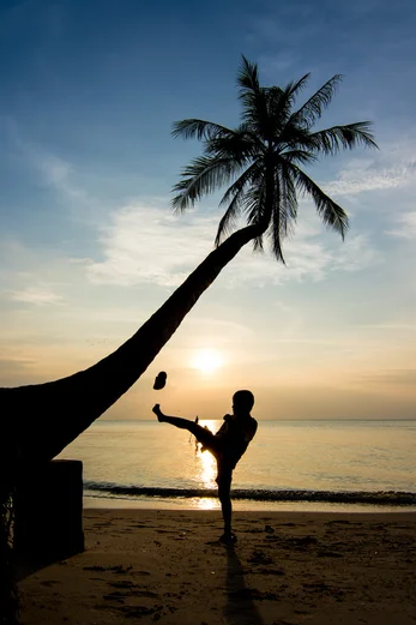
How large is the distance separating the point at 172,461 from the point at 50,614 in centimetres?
2712

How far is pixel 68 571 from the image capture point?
587cm

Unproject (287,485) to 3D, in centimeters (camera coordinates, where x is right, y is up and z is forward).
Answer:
(316, -689, 2018)

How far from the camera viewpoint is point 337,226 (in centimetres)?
1413

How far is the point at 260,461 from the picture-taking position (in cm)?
3046

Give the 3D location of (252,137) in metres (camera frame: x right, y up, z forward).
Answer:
(1.14, 4.49, 13.27)

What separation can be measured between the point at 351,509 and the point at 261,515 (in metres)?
4.45

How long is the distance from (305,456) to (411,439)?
90.1 feet

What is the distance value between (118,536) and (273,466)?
20532 millimetres

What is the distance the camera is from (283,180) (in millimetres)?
14340

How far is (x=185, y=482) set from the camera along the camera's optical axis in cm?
2097

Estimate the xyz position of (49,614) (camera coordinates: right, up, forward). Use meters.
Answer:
(-1.42, -2.71, 4.50)

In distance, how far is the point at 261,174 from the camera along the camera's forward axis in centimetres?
1417

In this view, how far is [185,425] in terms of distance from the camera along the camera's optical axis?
6567 mm

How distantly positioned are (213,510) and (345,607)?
876cm

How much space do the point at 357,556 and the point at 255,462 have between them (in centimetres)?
2301

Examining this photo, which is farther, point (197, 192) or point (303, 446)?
point (303, 446)

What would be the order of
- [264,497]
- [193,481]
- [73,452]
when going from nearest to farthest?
1. [264,497]
2. [193,481]
3. [73,452]

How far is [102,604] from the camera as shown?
4.86 metres

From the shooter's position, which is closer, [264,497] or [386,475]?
[264,497]

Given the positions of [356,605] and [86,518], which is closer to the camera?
[356,605]

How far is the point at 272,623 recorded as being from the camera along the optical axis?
14.6 ft

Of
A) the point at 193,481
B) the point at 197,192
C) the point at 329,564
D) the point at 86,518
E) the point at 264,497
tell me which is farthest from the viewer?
the point at 193,481
